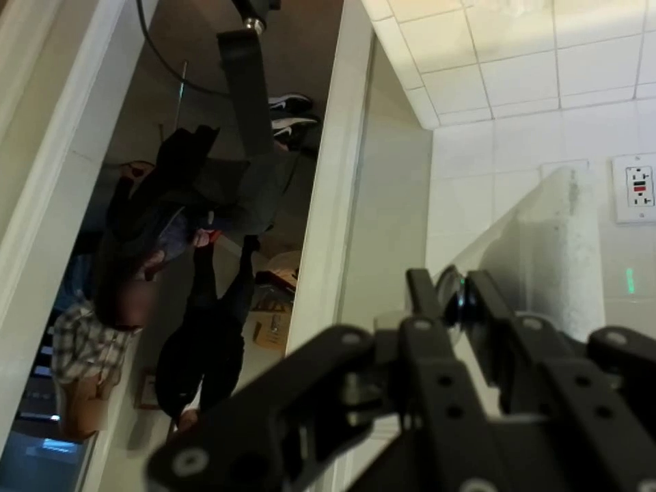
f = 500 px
Operator: Camera distance of pixel 96,376? (Unit: cm) Tell me briefly.
Robot: 302 cm, roughly.
Operator: Camera distance of the door at 558,273? (Unit: cm) Tell me briefly.
Robot: 17 cm, roughly.
Operator: Camera distance of pixel 504,449? (Unit: cm) Tell me briefly.
Robot: 9 cm, roughly.
Operator: Camera distance of pixel 134,417? (Unit: cm) Tell me briefly.
Robot: 346 cm, roughly.
Operator: Camera distance of pixel 294,178? (Unit: cm) Tell me briefly.
Robot: 243 cm, roughly.
